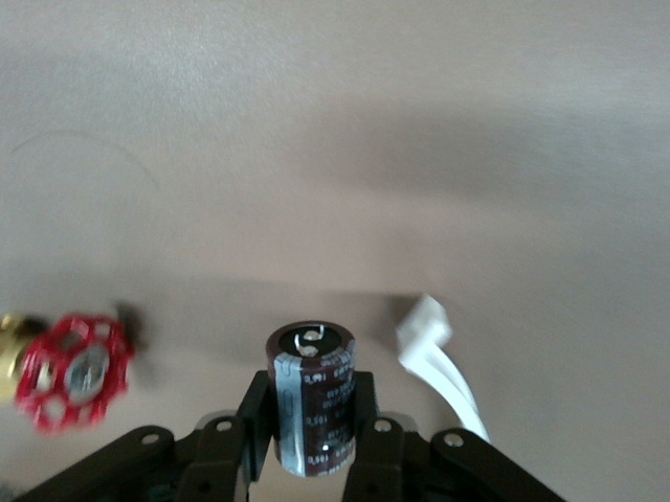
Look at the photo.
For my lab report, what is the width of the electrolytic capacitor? Around 2.5 cm.
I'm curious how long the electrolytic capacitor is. Around 5.1 cm.
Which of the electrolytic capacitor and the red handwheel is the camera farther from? The red handwheel.
